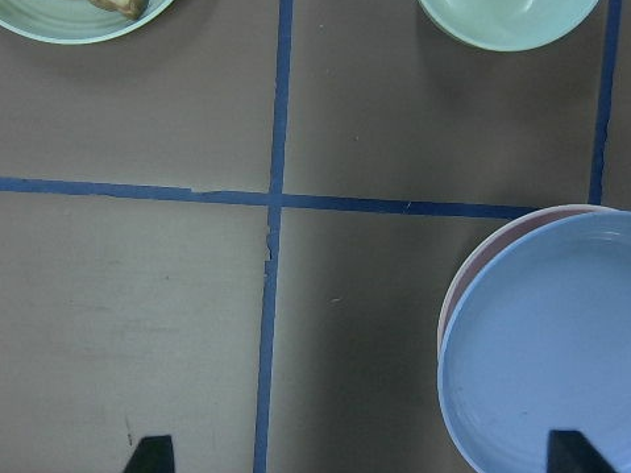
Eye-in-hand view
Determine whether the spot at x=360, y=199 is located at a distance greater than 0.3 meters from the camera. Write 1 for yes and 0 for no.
1

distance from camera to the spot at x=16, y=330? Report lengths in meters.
0.475 meters

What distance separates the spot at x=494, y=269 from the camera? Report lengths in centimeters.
42.3 centimeters

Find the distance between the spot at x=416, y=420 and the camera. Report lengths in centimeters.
48.4 centimeters

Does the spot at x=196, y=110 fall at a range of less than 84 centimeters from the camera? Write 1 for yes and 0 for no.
1

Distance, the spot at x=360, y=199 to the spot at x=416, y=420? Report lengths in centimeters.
18.0 centimeters

